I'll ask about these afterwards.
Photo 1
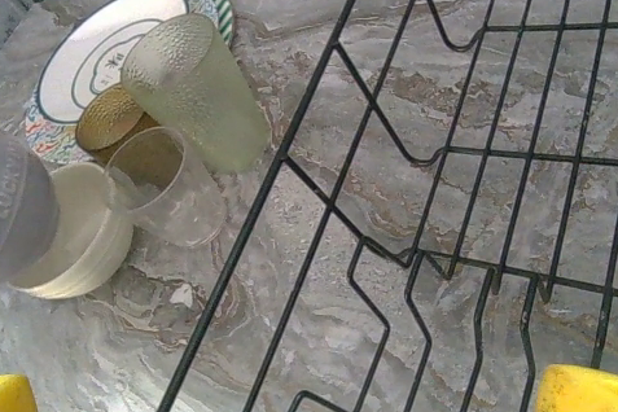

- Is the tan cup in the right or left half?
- left
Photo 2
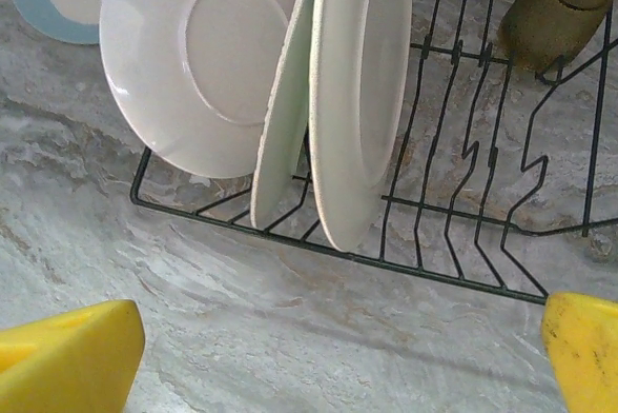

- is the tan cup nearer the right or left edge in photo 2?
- right
